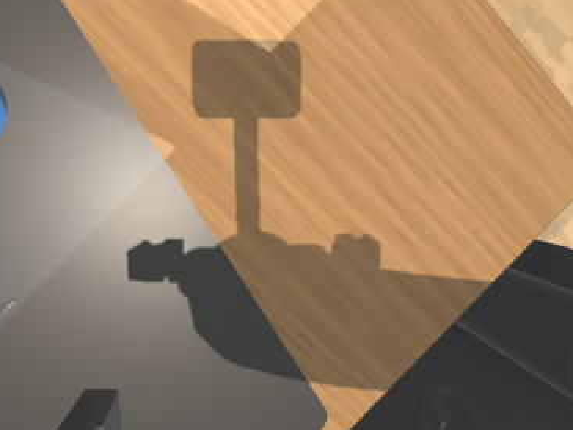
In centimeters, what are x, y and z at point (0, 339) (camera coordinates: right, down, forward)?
(-20.6, 9.0, 41.9)

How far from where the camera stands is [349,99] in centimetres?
44.1

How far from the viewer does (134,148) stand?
16.53 inches

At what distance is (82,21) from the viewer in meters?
0.406

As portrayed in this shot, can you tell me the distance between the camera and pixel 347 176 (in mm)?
448

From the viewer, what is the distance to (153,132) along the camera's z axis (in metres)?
0.421

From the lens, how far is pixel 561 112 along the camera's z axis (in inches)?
18.51

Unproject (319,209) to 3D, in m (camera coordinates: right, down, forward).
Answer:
(0.025, -0.004, 0.447)

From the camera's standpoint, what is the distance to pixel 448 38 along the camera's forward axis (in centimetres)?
44.9

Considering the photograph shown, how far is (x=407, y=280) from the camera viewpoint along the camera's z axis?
0.465 metres

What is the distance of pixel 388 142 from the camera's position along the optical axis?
45.0 cm

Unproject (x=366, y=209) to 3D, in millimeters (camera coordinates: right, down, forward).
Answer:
(62, -4, 453)
